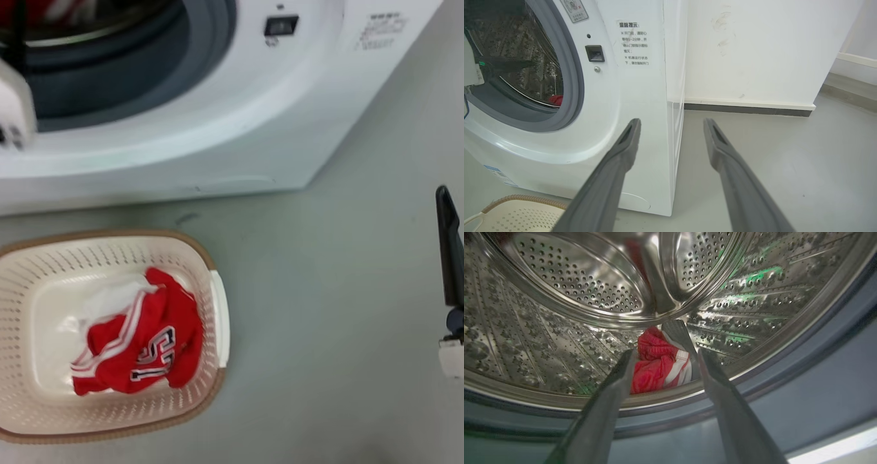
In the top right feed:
the white wall seen at (754,48) distance to camera: 0.699 m
front-most of the text sticker seen at (633,43), pixel (831,53): the text sticker seen at (633,43)
foreground pick, pixel (799,113) vs pixel (562,124): pixel (562,124)
the text sticker seen at (633,43)–the white wall seen at (754,48) distance: 0.698 m
extra depth of pixel (804,121) over pixel (617,152): 0.730 m
